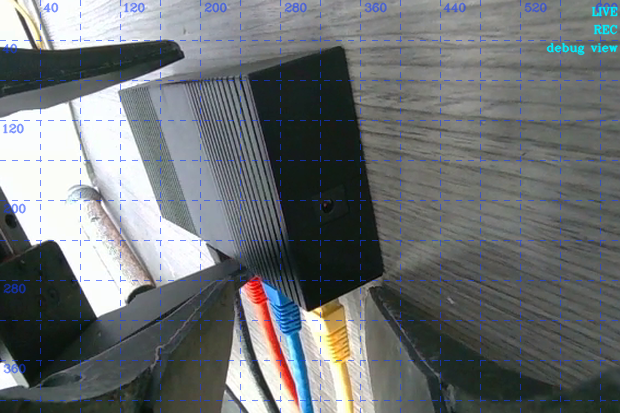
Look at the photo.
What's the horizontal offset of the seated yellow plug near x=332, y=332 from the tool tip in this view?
Right: 12 millimetres

